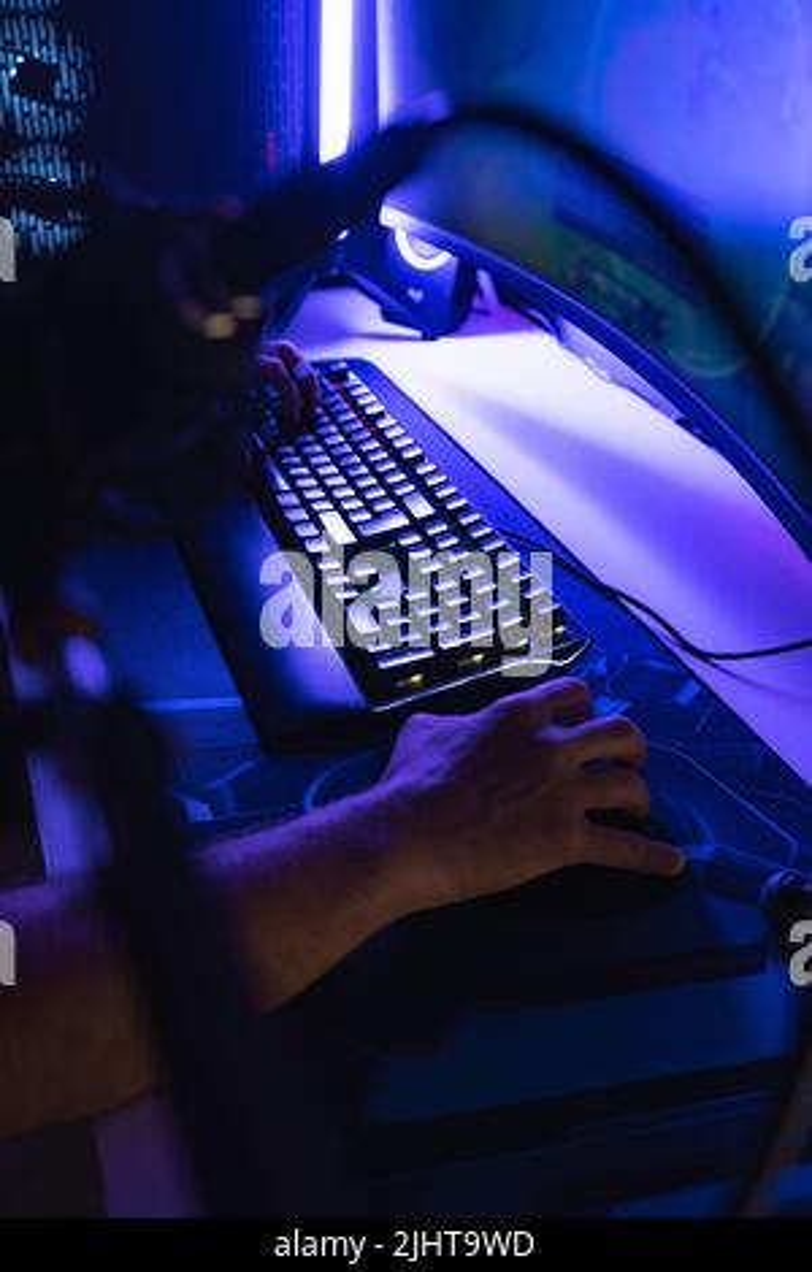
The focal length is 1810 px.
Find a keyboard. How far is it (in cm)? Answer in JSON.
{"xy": [374, 569], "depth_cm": 151.0}
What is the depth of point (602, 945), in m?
1.148
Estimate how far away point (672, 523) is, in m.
1.760
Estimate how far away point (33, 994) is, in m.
1.150
